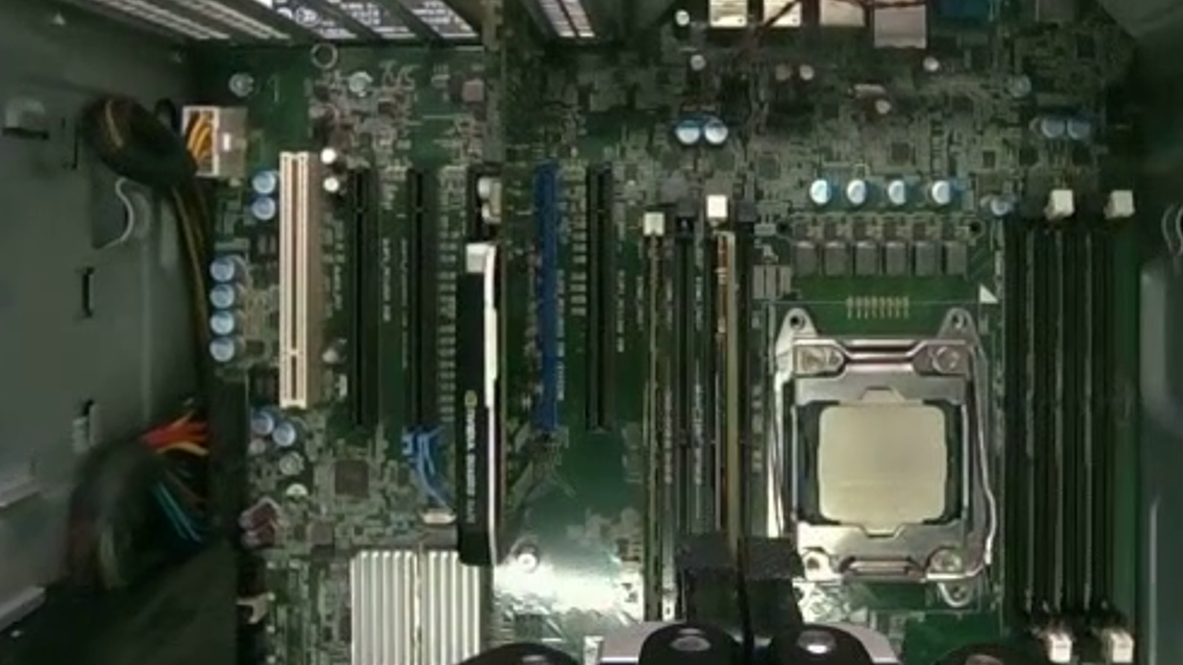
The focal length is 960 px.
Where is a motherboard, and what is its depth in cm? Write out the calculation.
Location: (777, 292)
Edge pixels: (223, 384), (1132, 324)
Size in pixels = sqrt((1132 - 223)**2 + (384 - 324)**2) = 911 px
True size ~ 31.4 cm
Distance from the camera = focal length * true size / size in pixels = 960 * 31.4 / 911 = 33.1 cm
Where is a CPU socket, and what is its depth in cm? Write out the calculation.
Location: (883, 485)
Edge pixels: (883, 340), (883, 577)
Size in pixels = 577 - 340 = 237 px
True size ~ 8.1 cm
Distance from the camera = focal length * true size / size in pixels = 960 * 8.1 / 237 = 32.8 cm
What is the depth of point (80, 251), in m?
0.269
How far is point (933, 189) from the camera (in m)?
0.323
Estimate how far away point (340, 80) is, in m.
0.331
